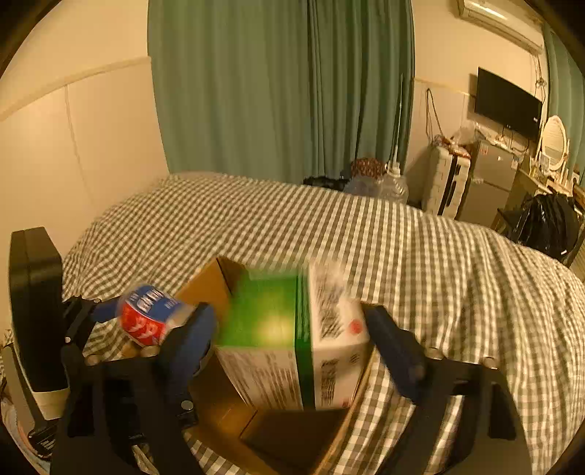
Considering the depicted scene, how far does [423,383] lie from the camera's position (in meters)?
0.059

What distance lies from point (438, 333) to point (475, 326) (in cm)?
5.9

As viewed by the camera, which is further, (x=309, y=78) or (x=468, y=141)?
(x=309, y=78)

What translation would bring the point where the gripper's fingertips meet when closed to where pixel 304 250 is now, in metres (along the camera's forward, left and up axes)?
(0.276, -0.022, 0.025)

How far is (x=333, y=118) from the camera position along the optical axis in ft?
5.899

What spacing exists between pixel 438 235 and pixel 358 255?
0.600 ft

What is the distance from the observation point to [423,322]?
0.266 metres

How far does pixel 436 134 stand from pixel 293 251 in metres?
1.851

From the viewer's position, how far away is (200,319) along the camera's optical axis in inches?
3.73

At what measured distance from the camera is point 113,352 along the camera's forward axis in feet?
0.822

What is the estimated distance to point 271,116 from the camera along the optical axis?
4.340 ft

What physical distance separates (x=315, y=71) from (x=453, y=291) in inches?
75.10

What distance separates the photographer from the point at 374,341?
0.092 meters

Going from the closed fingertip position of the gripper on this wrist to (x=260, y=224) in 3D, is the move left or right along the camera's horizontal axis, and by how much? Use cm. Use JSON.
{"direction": "left", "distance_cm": 6.6}

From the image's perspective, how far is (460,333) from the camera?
0.746ft

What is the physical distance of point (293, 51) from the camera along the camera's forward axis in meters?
1.263

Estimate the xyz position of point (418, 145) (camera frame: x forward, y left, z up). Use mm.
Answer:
(1587, -1098, 858)

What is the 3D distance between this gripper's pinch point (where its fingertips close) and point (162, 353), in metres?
0.079

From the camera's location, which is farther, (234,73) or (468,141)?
(468,141)

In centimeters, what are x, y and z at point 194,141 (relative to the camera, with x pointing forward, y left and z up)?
(85.6, 42.9, 45.3)

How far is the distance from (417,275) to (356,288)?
0.110 meters

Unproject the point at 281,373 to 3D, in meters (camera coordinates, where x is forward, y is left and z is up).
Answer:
(0.104, 0.005, -0.067)

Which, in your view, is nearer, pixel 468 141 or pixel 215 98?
pixel 215 98

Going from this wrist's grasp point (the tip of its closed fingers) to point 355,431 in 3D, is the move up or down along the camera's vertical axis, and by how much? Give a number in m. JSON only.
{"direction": "down", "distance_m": 0.169}

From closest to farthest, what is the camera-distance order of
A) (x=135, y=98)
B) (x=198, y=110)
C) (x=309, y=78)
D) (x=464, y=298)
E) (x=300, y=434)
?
1. (x=300, y=434)
2. (x=464, y=298)
3. (x=135, y=98)
4. (x=198, y=110)
5. (x=309, y=78)

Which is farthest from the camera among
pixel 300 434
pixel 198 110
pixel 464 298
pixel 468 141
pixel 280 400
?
pixel 468 141

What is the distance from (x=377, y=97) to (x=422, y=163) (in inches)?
27.73
